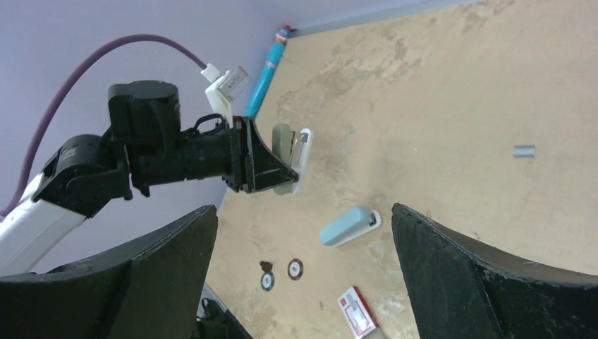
Are the camera and the point at (438,39) separated by more than 40 cm?
yes
Q: distance between the point at (305,237) and the point at (525,251) in centimeters? Roughly is fine. Answer in a sentence.
The Euclidean distance from the point at (305,237) to the point at (525,251) measures 35 cm.
Quick one: depth of the point at (305,237) in centimeters? Roughly is fine. Answer in a sentence.
In camera coordinates, the point at (305,237) has a depth of 60 cm.
Which one's further back, the point at (60,150) or the point at (371,73)? Answer in a sentence.
Of the point at (60,150) and the point at (371,73), the more distant from the viewpoint is the point at (371,73).
Okay, the point at (310,140) versus the point at (525,251): which one's closer to the camera? Answer in a sentence.
Of the point at (310,140) and the point at (525,251), the lower depth value goes to the point at (525,251).
How much distance lies between the point at (60,150) and the point at (371,73), point to point in centimeters? Roughly is fine. Answer in a sentence.
The point at (371,73) lies at a distance from the point at (60,150) of about 52 cm.
How far is the point at (446,157) from where the picture was taken in centimeters? Roughly is fine. Answer in a sentence.
The range from the camera to the point at (446,157) is 45 cm.
